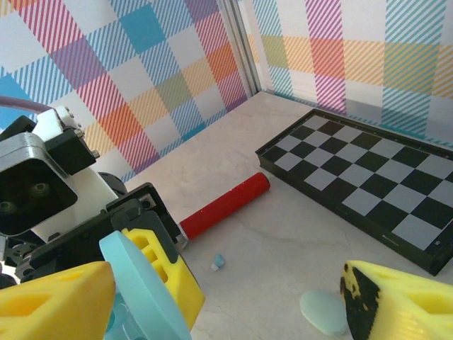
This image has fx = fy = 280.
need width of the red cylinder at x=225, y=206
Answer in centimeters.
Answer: 3.9 centimeters.
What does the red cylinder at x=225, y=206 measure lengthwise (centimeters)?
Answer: 18.3 centimeters.
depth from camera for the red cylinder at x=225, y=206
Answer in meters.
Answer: 0.520 meters.
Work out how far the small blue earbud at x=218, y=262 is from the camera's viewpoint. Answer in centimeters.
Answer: 45.9 centimeters.
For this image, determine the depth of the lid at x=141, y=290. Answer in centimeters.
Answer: 9.4 centimeters.
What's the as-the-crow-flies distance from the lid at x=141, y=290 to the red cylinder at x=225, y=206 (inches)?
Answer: 16.8 inches.
